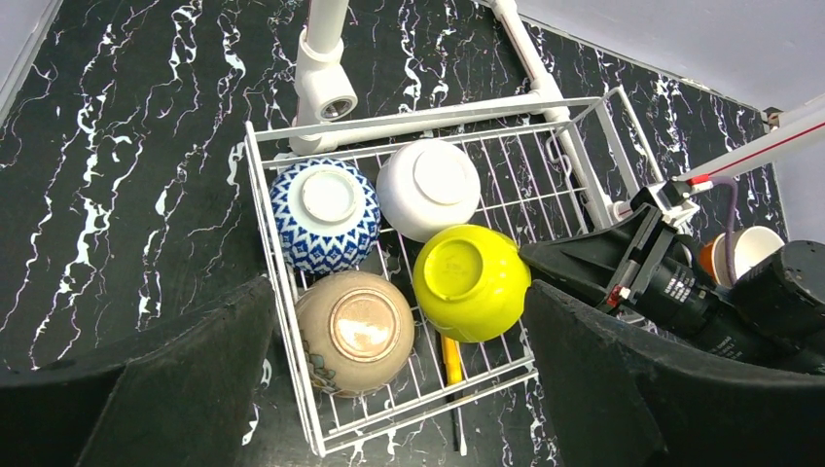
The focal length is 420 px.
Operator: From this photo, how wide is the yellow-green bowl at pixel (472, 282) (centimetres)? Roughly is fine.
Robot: 10 cm
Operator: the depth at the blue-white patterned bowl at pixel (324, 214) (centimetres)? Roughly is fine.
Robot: 36 cm
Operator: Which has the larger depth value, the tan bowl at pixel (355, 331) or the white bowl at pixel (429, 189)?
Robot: the white bowl
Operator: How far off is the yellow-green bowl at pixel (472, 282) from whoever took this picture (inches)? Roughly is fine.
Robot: 14 in
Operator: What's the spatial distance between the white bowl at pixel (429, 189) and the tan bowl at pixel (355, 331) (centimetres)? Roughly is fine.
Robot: 15 cm
